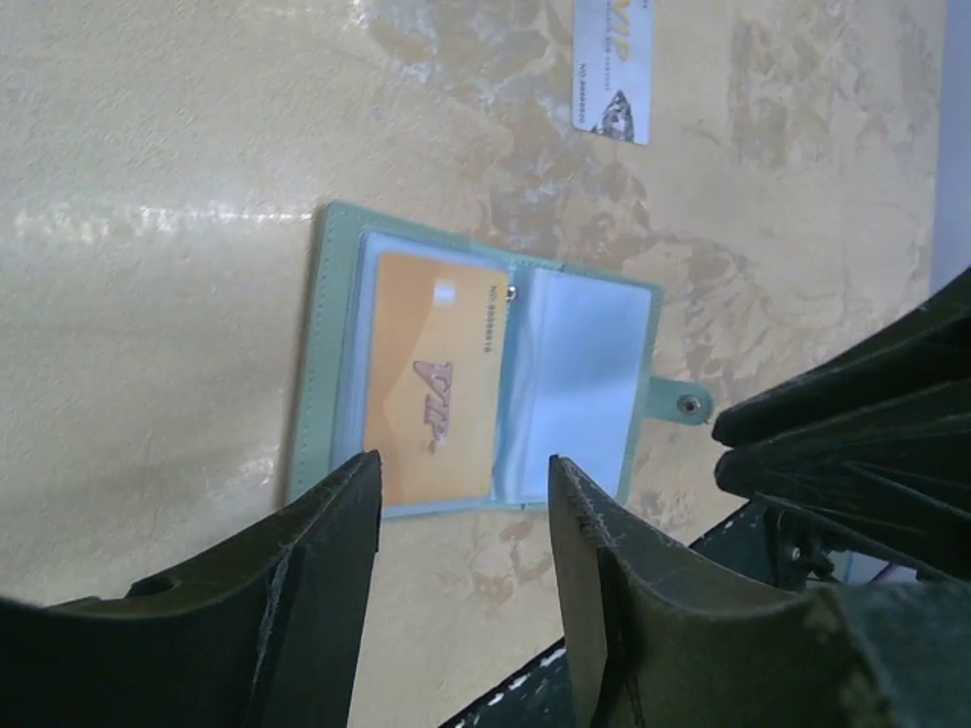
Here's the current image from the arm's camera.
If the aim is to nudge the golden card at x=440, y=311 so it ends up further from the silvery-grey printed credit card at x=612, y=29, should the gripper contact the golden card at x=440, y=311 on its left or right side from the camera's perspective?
right

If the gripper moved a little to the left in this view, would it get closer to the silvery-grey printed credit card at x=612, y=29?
no

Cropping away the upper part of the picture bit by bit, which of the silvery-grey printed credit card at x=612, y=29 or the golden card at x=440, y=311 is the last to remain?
the golden card

